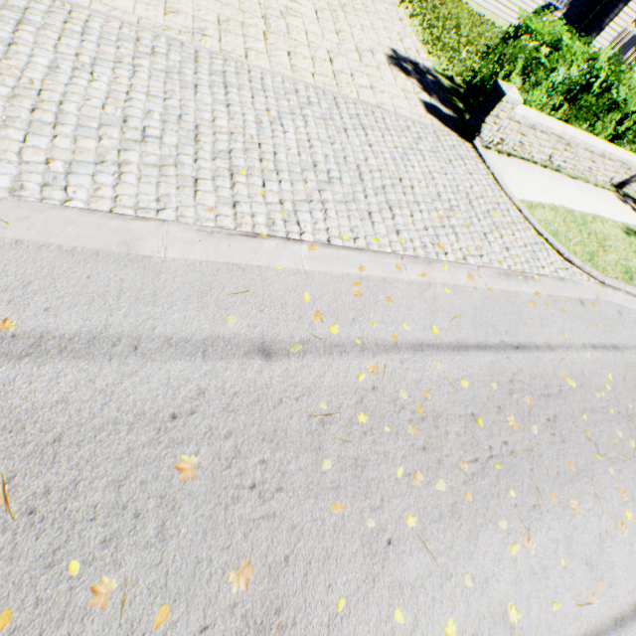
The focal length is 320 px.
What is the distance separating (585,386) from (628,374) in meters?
1.22

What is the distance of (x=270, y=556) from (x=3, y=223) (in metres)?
3.16

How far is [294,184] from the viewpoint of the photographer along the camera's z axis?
3.83 metres

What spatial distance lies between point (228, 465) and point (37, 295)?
186 cm

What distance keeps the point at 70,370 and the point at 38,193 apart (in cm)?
159

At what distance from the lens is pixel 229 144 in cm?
369

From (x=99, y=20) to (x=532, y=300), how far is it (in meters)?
6.83

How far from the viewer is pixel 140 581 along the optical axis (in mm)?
1869

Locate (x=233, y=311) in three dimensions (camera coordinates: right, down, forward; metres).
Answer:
(-0.76, -0.06, 2.85)

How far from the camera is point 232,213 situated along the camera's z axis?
330cm

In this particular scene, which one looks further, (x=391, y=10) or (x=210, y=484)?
(x=391, y=10)

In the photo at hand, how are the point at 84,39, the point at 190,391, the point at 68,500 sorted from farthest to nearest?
the point at 84,39
the point at 190,391
the point at 68,500

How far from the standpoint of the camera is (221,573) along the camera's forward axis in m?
2.02

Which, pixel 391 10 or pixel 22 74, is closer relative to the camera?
pixel 22 74

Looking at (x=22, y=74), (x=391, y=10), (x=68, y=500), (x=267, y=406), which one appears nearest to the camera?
(x=68, y=500)

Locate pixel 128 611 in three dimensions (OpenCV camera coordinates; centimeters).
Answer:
(-107, 166, 180)

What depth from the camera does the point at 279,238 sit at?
3.40 m

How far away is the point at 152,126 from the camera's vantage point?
133 inches

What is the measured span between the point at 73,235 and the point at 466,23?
13.9 m

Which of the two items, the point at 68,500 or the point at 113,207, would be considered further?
the point at 113,207

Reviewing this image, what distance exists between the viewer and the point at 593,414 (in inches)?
161

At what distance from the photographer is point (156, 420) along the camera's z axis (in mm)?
2256

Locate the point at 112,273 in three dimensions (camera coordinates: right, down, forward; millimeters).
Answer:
(-1673, -360, 2592)
